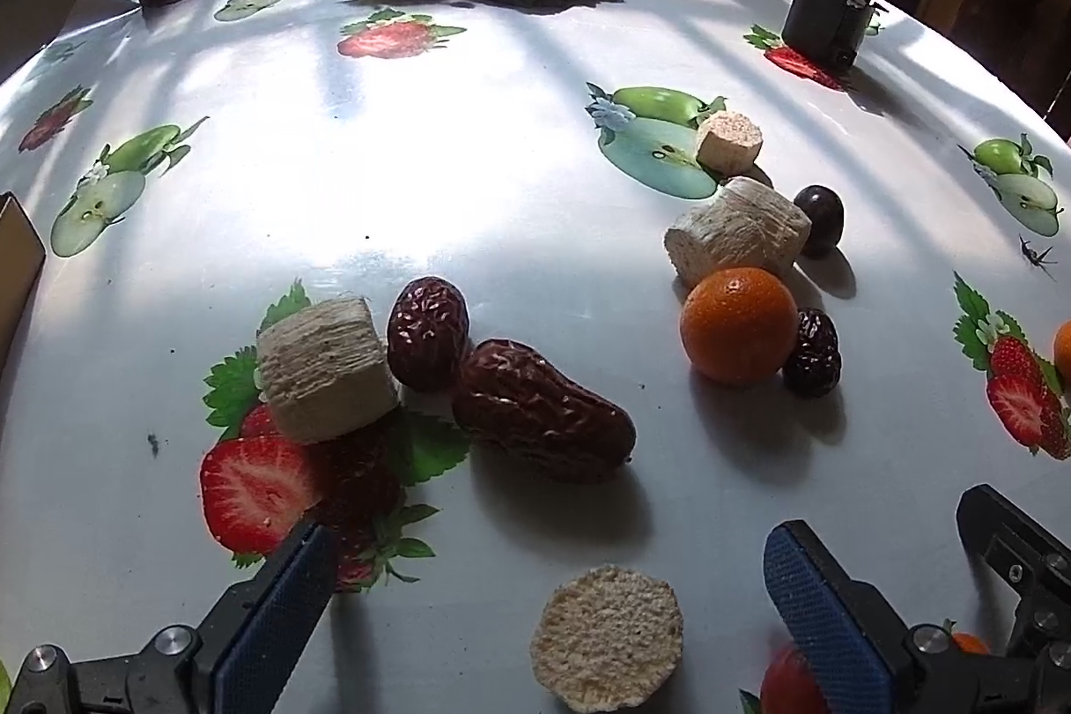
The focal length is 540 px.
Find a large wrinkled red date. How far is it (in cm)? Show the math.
Location: (512, 401)
Opposite edges: (461, 369), (627, 459)
Size in the image = sqrt((627 - 461)**2 + (459 - 369)**2) = 189 px
Actual size ~ 4.3 cm
Depth = focal length * actual size / size in the image = 540 * 4.3 / 189 = 12.3 cm
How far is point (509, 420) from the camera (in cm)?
11.6
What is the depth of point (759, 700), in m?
0.105
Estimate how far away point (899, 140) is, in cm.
25.3
